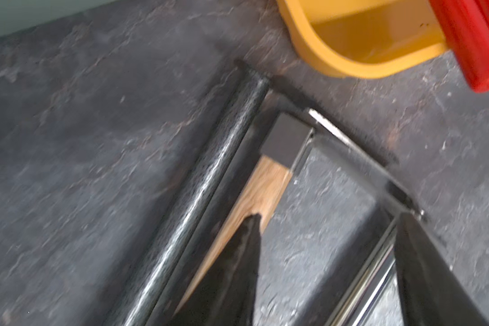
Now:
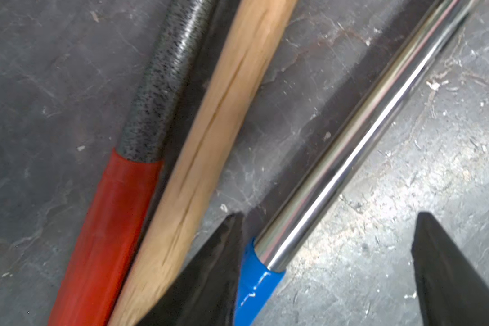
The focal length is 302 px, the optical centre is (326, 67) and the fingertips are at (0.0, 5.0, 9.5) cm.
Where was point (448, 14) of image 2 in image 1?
[362, 296]
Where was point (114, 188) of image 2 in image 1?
out of view
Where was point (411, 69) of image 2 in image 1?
out of view
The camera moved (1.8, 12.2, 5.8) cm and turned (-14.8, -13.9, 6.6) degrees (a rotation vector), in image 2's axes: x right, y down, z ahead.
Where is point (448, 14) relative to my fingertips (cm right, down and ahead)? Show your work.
Match in image 1: (362, 296)
Lens distortion: small, but non-square pixels can throw off triangulation
Depth ≈ 16.7 cm
Right of the camera ≈ 6.7 cm
Down from the camera ≈ -2.7 cm
From the fingertips = (right, down, depth) - fingertips = (6.7, -2.7, 16.7) - (0.0, 5.0, 9.5) = (6.7, -7.7, 7.2) cm
Would closing now pinch that exact spot? no
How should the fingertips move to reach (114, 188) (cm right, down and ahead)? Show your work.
Match in image 1: out of view, so can't triangulate
Depth ≈ 14.8 cm
Right of the camera ≈ -10.4 cm
Down from the camera ≈ 5.6 cm
From the fingertips = (right, down, depth) - fingertips = (-10.4, 5.6, 14.8) - (0.0, 5.0, 9.5) = (-10.4, 0.6, 5.3) cm
Would closing now pinch that exact spot? no
